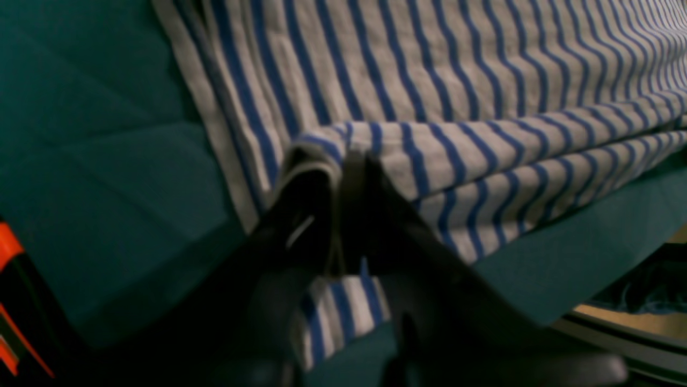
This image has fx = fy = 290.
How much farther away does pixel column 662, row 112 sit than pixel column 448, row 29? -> Pixel column 662, row 112 sits 5.1 cm further back.
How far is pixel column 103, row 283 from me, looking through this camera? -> Maybe 11.7 cm.
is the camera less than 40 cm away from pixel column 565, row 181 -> Yes
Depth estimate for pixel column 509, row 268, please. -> It's about 17.9 cm away.
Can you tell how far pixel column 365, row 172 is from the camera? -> Estimated at 9.9 cm.
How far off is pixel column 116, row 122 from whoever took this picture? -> Pixel column 116, row 122 sits about 12.0 cm away.
